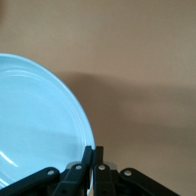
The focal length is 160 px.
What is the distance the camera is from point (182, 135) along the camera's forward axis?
0.305 metres

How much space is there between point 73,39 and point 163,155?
0.289 meters

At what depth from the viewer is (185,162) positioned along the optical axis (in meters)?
0.318

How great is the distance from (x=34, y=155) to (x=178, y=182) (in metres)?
0.304

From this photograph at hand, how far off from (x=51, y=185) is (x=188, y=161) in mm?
314

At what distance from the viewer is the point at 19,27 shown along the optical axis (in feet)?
0.956

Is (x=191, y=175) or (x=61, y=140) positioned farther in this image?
(x=191, y=175)

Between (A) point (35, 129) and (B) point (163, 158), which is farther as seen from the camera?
(B) point (163, 158)

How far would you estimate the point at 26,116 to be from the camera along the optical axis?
7.83 inches

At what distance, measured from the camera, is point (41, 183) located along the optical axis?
0.333 ft

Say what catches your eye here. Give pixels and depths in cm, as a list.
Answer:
- blue plate (22,127): 20.3 cm

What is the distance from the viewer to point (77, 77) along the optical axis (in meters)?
0.302

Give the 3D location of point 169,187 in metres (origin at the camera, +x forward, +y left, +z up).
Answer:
(0.335, -0.157, -0.197)

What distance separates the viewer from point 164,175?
1.082 feet

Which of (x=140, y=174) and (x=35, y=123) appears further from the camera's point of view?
(x=35, y=123)

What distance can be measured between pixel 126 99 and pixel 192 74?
130 mm

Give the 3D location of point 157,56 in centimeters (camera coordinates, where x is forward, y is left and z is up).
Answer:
(27.7, -10.6, 7.4)

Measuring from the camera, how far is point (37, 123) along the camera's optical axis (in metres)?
0.198
